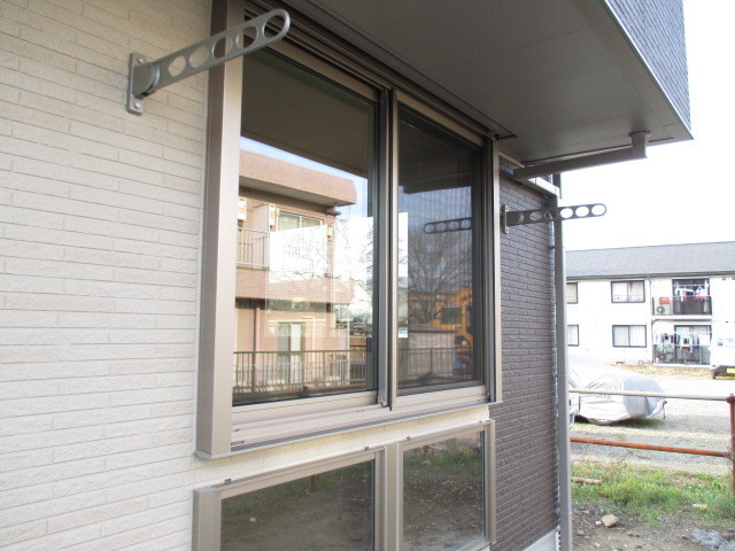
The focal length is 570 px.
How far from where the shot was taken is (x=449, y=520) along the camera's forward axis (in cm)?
335

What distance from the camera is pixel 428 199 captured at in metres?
3.37

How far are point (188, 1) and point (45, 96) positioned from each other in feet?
2.27

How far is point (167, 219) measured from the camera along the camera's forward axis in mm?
1967

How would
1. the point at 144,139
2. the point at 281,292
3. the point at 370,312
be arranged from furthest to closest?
the point at 370,312
the point at 281,292
the point at 144,139

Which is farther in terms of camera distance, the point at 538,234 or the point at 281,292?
the point at 538,234

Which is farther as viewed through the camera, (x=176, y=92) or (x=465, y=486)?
(x=465, y=486)

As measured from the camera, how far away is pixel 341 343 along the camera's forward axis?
2.71 metres

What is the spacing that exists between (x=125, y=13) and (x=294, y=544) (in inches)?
82.7

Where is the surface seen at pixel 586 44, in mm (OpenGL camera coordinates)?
(1019, 1078, -2645)

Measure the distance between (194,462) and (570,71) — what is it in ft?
8.38

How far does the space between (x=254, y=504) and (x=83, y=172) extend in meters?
1.33

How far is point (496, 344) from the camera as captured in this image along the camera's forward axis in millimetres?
3754

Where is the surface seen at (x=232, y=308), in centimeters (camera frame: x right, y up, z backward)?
(-48, -12, -203)

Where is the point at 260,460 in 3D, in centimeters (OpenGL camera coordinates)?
(-41, -71, -219)

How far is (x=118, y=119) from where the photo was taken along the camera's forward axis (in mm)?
1861

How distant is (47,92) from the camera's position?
1697 millimetres

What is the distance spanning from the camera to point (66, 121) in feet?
5.69

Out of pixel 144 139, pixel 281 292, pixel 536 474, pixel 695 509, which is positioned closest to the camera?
pixel 144 139

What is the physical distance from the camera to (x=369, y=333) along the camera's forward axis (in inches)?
113

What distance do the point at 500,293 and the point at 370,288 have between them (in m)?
1.36

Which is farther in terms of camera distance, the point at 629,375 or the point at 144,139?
the point at 629,375

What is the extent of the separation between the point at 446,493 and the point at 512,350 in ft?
4.90
